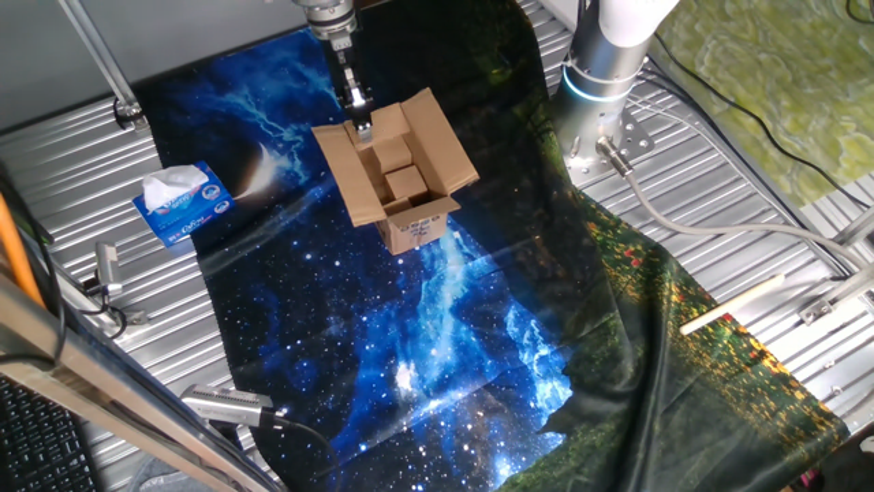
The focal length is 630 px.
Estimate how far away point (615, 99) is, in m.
1.08
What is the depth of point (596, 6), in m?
0.94
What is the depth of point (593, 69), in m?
1.02
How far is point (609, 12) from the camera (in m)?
0.91
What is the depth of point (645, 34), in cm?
94.9
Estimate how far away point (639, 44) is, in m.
0.97
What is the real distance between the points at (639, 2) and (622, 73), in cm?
14.9
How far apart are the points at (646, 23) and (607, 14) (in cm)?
6.3
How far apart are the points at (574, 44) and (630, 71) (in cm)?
10.1
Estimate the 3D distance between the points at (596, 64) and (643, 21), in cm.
11.0
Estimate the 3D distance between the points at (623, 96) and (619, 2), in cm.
22.5
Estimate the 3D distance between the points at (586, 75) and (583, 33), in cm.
7.2
